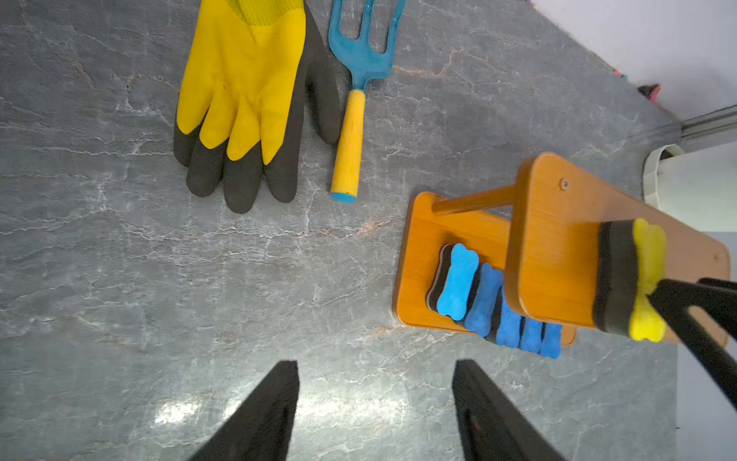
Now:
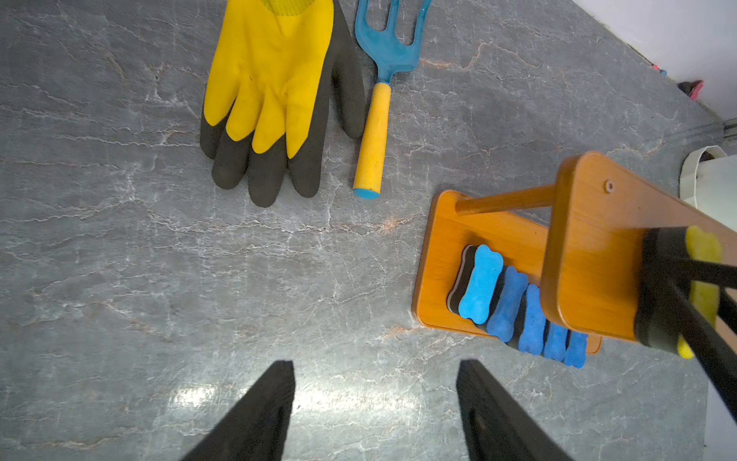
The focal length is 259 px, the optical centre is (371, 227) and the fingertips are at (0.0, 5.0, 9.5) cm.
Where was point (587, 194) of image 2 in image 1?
[544, 192]
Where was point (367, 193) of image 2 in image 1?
[345, 197]
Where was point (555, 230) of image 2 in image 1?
[515, 227]
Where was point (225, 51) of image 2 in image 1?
[198, 60]
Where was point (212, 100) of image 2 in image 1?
[185, 109]
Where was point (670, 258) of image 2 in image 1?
[621, 249]
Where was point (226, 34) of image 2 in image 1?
[198, 44]
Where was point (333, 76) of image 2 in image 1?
[307, 84]
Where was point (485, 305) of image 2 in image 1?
[462, 301]
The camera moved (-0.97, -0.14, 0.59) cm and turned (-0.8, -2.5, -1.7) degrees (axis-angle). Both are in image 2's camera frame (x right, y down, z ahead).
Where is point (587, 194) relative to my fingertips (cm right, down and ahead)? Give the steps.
Match in image 1: (544, 192)
Lens distortion: small
Without the rotation = (544, 192) rotated by (0.8, 2.5, 1.7) degrees = (562, 193)
Shift in x = 562 - 587 = -25 px
Pixels from centre = 562 - 371 = 191 px
Depth = (focal length × move right - pixels from centre × move ahead) / shift = (259 × (-0.97) - 191 × 0.59) / (-25) = (-251.23 - 112.69) / (-25) = -363.92 / (-25) = 14.6 cm
Right of the camera ≈ 12.2 cm
Down from the camera ≈ -1.7 cm
From the fingertips = (right, down, depth) - fingertips = (12.2, -1.7, 14.6) - (0.0, 5.0, 9.5) = (12.2, -6.7, 5.1) cm
Between the fingers? no
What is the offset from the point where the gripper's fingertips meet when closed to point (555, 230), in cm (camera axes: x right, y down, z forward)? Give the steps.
Match in image 1: (515, 227)
Lens distortion: small
Without the rotation = (515, 227) rotated by (0.8, 2.5, 1.7) degrees = (530, 228)
Shift in x = 530 - 555 = -25 px
Pixels from centre = 530 - 371 = 159 px
Depth = (focal length × move right - pixels from centre × move ahead) / shift = (259 × (-0.97) - 159 × 0.59) / (-25) = (-251.23 - 93.81) / (-25) = -345.04 / (-25) = 13.8 cm
Right of the camera = (x - centre x) × depth / focal length = (555 - 371) × 13.8 / 259 = 9.8 cm
Down from the camera = (y - centre y) × depth / focal length = (230 - 227) × 13.8 / 259 = 0.2 cm
From the fingertips = (right, down, depth) - fingertips = (9.8, 0.2, 13.8) - (0.0, 5.0, 9.5) = (9.8, -4.8, 4.3) cm
Between the fingers? no
